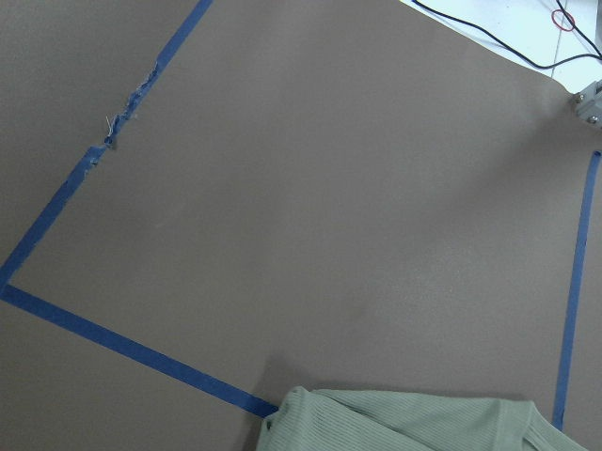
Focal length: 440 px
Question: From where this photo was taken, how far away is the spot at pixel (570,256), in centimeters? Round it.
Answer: It's roughly 39cm from the lens.

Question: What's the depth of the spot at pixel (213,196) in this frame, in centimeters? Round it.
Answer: The camera is 32cm from the spot at pixel (213,196).

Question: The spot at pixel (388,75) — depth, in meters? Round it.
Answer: The camera is 0.41m from the spot at pixel (388,75).

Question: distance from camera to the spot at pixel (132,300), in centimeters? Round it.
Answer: Its depth is about 29cm.

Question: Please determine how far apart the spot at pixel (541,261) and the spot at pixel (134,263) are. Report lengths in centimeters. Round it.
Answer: I'd say 33cm.

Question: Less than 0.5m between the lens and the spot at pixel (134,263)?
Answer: yes

